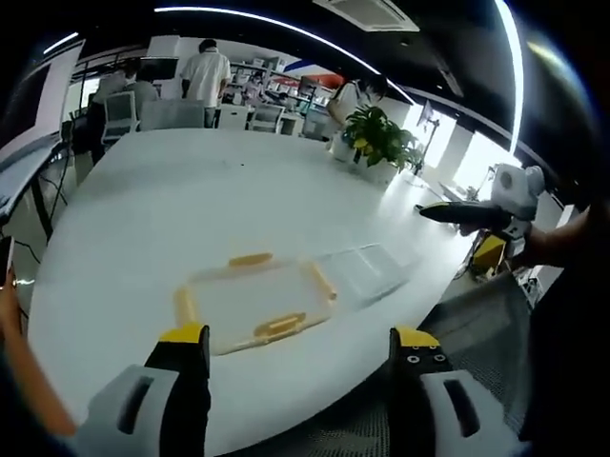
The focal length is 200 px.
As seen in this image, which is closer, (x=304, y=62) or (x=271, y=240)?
(x=271, y=240)

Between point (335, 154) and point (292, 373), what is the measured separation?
104.5 cm

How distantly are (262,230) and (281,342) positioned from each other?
200 millimetres

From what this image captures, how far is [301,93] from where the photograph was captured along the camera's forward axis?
395.3 centimetres

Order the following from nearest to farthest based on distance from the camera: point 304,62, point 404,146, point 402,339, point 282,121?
1. point 402,339
2. point 404,146
3. point 282,121
4. point 304,62

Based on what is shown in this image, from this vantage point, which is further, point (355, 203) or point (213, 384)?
point (355, 203)

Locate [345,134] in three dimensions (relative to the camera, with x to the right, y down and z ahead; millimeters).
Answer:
(223, -522, 933)

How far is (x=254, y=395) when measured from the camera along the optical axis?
145 mm

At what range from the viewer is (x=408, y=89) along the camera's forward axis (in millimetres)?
3864

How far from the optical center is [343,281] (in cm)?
30.9

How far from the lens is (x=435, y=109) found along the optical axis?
372.7 cm

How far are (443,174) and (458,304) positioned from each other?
5.108 metres

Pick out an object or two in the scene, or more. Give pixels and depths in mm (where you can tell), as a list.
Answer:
- clear rectangular plastic food container [255,302]
- white oval table [142,208]: 293 mm

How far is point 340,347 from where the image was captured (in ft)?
0.709

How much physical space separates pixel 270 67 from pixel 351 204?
5.784 m

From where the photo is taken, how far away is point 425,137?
6.528 feet

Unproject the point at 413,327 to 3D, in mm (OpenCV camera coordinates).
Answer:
(179, 147, 267)

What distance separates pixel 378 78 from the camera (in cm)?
144.3
